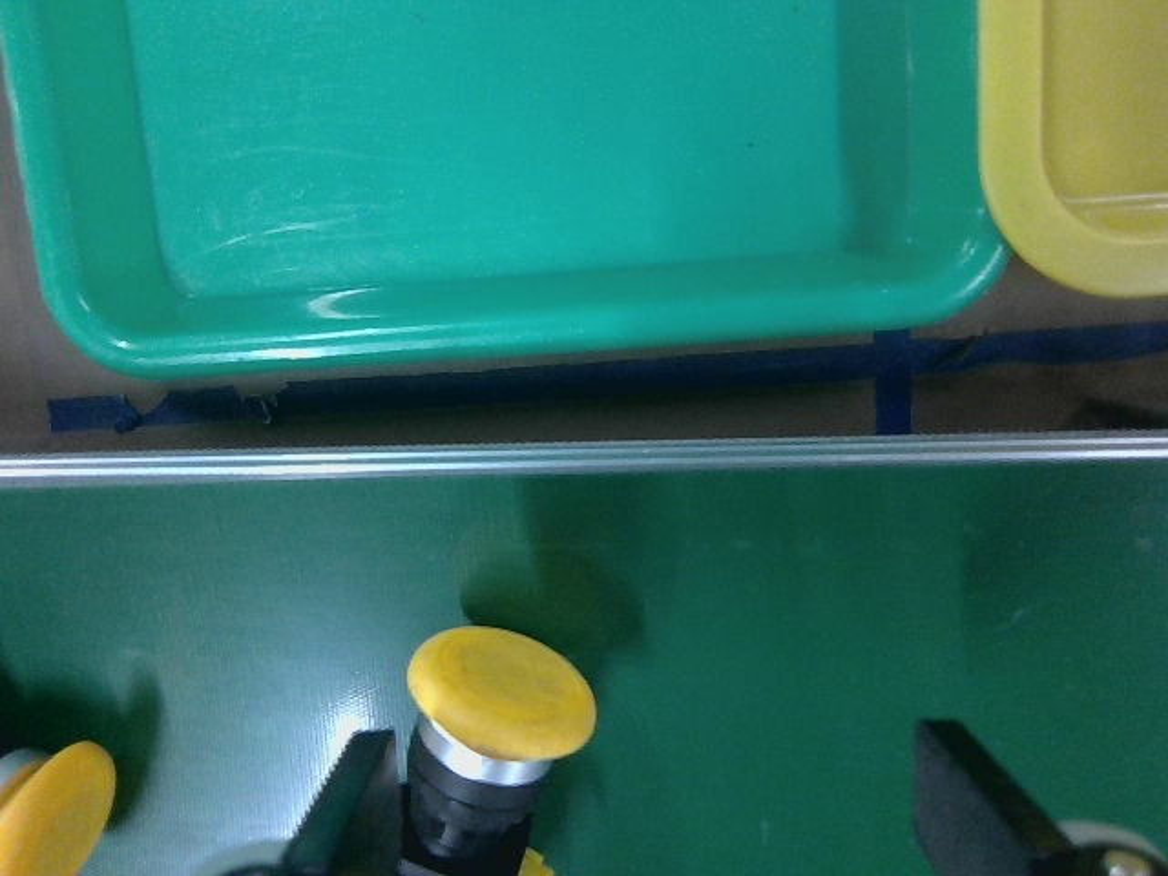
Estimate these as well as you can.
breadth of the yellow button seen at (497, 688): 2.7 cm
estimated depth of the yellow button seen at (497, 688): 17.1 cm
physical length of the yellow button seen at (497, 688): 4.0 cm
